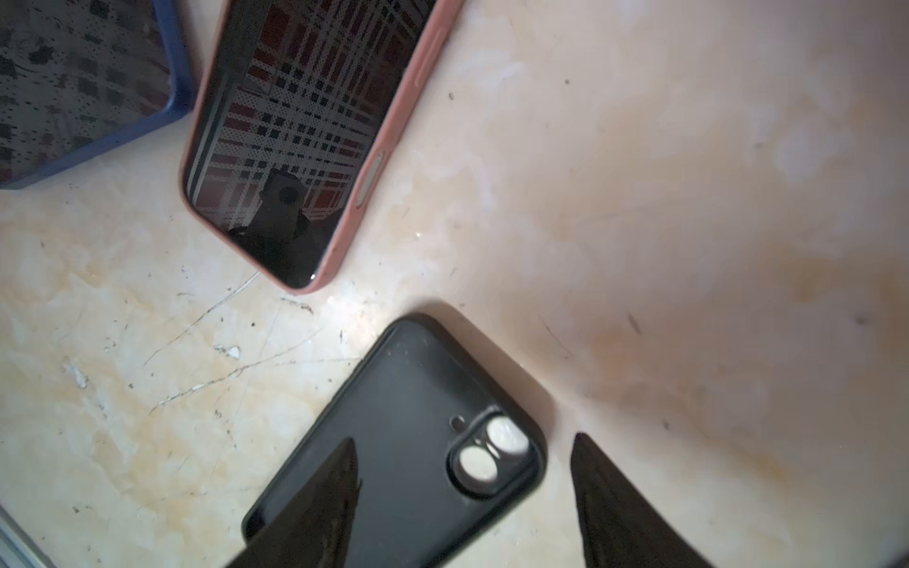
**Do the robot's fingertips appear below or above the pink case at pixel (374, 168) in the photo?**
In the photo, the robot's fingertips are below the pink case at pixel (374, 168).

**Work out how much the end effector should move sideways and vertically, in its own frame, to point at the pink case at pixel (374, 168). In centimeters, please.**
You'd move 2.8 cm left and 6.9 cm up.

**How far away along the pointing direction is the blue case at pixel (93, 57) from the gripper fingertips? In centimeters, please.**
Close to 9.3 cm.

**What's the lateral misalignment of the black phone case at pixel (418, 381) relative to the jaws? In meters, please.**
About 0.015 m left.

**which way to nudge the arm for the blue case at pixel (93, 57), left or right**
Left for the blue case at pixel (93, 57).

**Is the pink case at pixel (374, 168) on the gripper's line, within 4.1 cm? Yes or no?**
no

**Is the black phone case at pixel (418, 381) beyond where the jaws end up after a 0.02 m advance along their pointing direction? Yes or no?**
yes

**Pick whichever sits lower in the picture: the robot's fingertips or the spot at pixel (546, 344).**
In the picture, the robot's fingertips appear lower than the spot at pixel (546, 344).

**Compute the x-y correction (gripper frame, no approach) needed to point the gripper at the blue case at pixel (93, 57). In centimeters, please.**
It's 14.7 cm left and 10.4 cm up in the gripper's frame.

